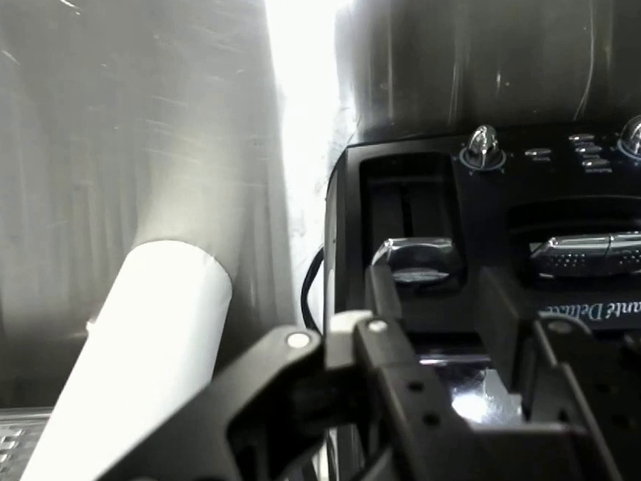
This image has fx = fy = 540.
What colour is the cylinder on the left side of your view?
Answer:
The cylinder on the left is white.
depth from camera for the point at [98, 7]
Answer:
It's about 32.1 centimetres away.
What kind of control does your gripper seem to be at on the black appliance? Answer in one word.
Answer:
Lever
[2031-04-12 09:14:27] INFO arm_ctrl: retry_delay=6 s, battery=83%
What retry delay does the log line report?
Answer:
6 s
Nearer to camera: the point at [46, 255], or the shiny lever near [417, 258]?
Answer:
The shiny lever near [417, 258] is the nearer one.
From this vantage point, how far off is the point at [135, 285]?
Answer:
The depth is 39.7 centimetres.
Check whether the distance from the camera to the point at [138, 166] exceeds 71 centimetres.
Answer:
nope
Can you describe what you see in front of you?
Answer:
I see a black appliance with shiny chrome controls on the right, with my dark gripper fingers reaching over it. A white cylinder lies to the left, and a scuffed, reflective metal surface fills the background.
